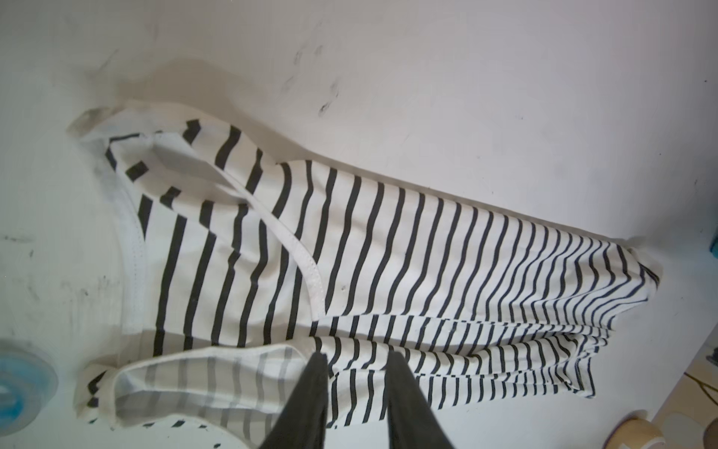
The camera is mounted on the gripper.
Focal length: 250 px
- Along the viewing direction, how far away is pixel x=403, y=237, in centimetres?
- I'd estimate 20.9 cm.
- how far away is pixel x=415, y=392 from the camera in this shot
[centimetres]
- Roughly 7.1 cm from the viewpoint.
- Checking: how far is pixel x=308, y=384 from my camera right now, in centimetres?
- The camera is 7.5 cm from pixel x=308, y=384.
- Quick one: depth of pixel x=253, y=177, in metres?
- Its depth is about 0.149 m.
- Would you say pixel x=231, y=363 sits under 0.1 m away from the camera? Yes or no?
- no
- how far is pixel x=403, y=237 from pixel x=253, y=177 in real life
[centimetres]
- Just about 12.2 cm.
